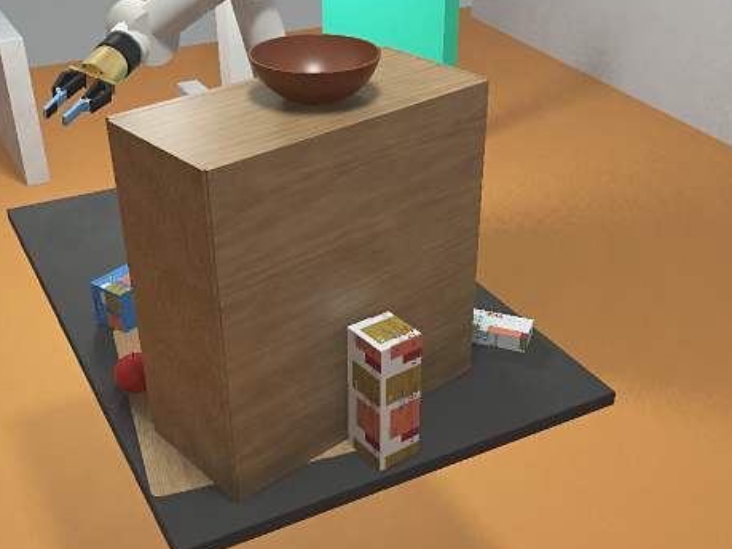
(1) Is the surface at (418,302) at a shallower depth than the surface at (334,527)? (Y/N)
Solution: Y.
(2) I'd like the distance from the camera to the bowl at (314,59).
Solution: 1.26 m.
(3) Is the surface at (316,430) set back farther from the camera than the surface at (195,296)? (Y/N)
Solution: Y.
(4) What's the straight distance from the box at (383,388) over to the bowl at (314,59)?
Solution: 0.44 m.
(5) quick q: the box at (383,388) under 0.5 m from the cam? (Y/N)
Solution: N.
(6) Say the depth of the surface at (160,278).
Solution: 1.18 m.
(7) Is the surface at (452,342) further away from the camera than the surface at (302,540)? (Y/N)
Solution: N.
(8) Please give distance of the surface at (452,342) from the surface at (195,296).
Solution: 0.46 m.
